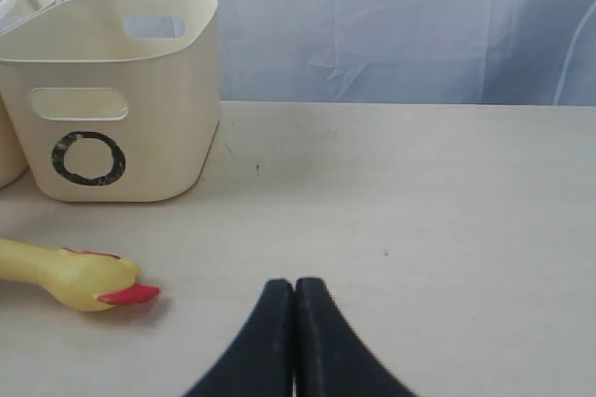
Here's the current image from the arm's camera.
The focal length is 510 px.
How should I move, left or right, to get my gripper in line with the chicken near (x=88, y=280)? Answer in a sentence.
Relative to the gripper, the chicken near (x=88, y=280) is on the left.
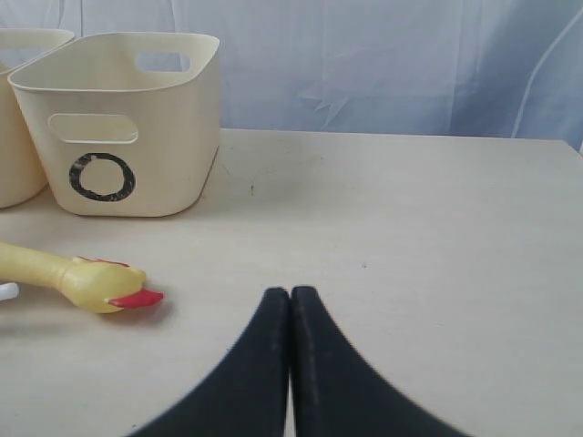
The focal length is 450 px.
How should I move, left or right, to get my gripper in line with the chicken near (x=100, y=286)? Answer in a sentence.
Relative to the gripper, the chicken near (x=100, y=286) is on the left.
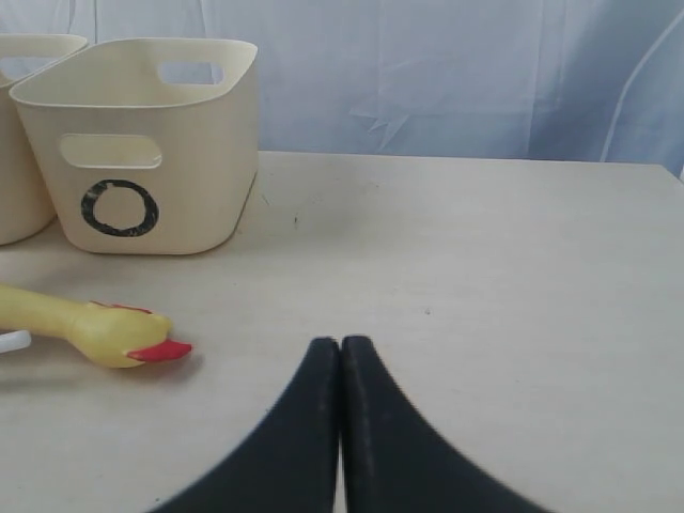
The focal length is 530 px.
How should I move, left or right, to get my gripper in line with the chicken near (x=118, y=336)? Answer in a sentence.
Relative to the gripper, the chicken near (x=118, y=336) is on the left.
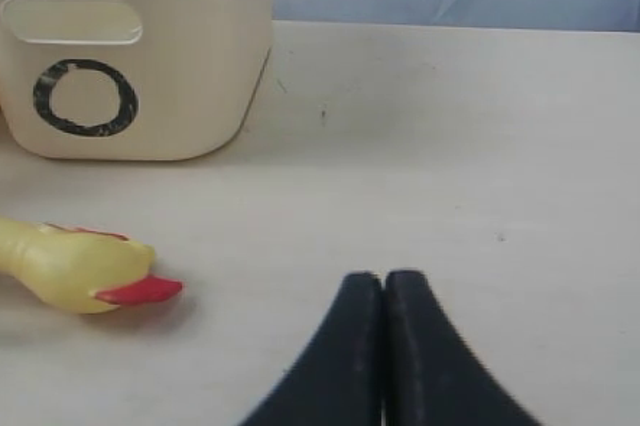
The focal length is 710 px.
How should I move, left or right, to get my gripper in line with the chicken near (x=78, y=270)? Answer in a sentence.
Relative to the gripper, the chicken near (x=78, y=270) is on the left.
